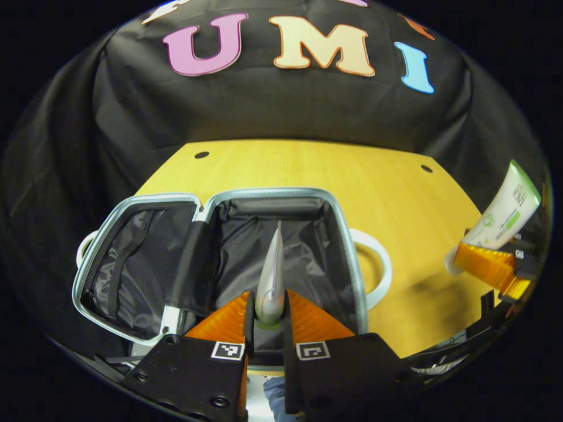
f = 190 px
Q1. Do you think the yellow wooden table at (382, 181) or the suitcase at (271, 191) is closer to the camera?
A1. The suitcase.

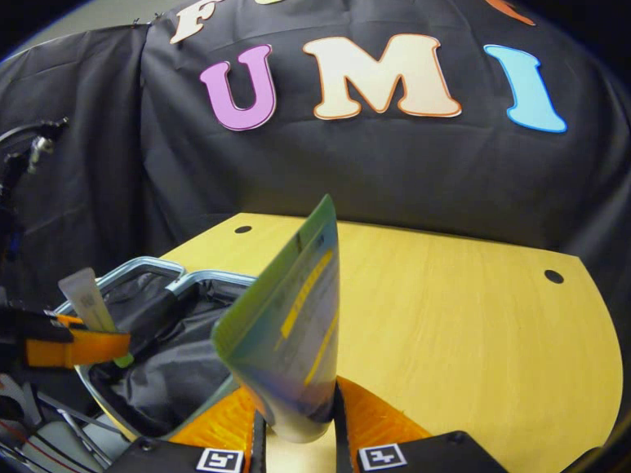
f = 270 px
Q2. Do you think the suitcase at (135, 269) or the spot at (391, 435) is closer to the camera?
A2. The spot at (391, 435).

